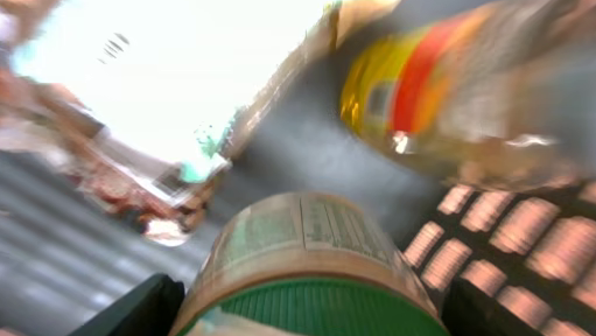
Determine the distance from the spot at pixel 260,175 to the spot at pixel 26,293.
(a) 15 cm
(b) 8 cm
(a)
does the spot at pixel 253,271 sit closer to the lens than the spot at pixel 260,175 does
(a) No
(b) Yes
(b)
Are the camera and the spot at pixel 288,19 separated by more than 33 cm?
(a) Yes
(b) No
(b)
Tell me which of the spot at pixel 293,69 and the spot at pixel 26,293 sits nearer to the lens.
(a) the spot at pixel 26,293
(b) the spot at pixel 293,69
(b)
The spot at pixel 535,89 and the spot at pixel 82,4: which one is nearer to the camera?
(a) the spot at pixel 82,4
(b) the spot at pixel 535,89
(b)
